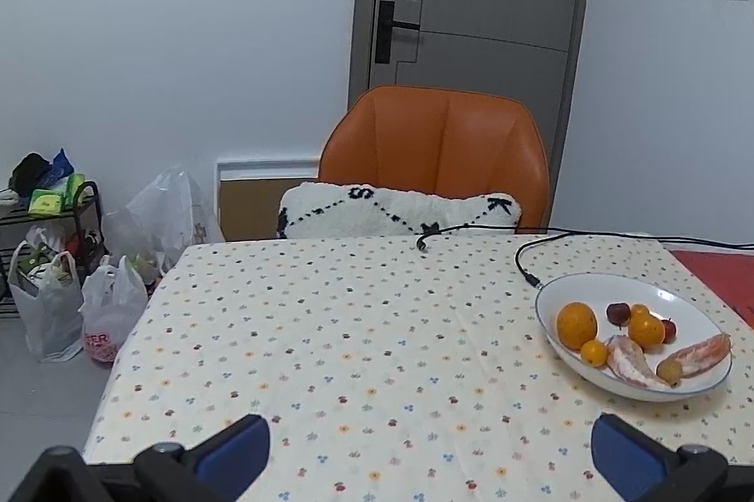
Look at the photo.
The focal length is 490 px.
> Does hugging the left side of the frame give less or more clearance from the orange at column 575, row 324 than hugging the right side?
More
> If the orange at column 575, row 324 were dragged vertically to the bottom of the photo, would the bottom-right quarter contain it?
Yes
